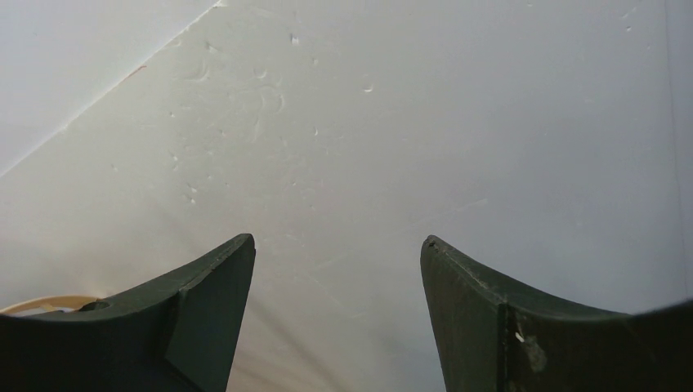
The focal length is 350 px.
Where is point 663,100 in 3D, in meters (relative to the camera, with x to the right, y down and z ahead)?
(0.231, -0.072, 0.251)

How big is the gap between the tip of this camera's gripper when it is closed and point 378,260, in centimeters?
23.2

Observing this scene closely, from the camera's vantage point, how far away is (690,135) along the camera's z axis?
0.262 m

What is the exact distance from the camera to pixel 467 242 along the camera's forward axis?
345 mm

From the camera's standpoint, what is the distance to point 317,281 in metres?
0.404

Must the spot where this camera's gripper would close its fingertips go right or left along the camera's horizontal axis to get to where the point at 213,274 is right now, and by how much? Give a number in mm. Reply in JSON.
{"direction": "left", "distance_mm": 34}

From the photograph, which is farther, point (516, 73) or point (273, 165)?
point (273, 165)

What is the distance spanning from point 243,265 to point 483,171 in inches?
9.22

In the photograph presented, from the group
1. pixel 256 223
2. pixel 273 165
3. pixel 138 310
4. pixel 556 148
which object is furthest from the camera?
pixel 256 223

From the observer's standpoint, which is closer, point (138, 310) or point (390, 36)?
point (138, 310)

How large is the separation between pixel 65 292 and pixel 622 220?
66.2 cm

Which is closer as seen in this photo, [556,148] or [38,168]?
[556,148]

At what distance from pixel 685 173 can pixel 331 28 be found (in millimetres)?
301

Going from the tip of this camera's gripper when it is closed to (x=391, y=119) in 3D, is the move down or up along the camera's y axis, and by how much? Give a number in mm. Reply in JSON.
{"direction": "up", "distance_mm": 83}

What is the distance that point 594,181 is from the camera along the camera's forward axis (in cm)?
29.3

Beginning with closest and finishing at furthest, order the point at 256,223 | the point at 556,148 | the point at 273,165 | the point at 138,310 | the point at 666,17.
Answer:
the point at 138,310
the point at 666,17
the point at 556,148
the point at 273,165
the point at 256,223

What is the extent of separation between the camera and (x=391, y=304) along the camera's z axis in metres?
0.408

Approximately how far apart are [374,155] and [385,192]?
1.52 inches

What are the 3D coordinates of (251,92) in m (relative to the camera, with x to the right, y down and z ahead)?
(-0.075, -0.088, 0.289)

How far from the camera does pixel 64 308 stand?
43.1 cm

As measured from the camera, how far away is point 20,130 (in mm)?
346

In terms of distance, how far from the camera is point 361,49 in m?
0.259

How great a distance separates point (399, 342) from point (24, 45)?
1.591 feet

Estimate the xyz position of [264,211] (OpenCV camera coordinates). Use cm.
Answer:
(-7.9, 1.2, 35.8)

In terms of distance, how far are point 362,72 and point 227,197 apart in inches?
7.17

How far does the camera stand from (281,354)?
493 mm

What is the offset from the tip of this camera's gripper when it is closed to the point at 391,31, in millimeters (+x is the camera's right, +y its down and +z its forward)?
(38, -138, 100)
